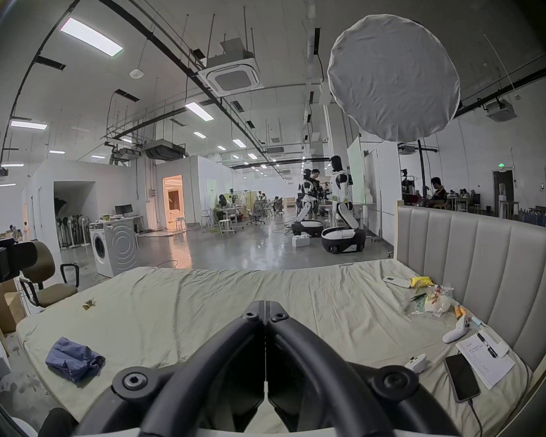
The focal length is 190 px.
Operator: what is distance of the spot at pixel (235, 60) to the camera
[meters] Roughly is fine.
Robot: 2.4
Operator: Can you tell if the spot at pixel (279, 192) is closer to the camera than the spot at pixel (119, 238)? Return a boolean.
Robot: false
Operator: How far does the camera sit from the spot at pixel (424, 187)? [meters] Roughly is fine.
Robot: 1.2
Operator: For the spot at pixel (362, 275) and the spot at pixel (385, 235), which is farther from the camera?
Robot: spot at pixel (385, 235)
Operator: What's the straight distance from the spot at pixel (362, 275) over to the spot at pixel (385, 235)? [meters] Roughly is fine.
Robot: 2.6
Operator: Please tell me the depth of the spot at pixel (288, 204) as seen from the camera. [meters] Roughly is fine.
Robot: 7.3
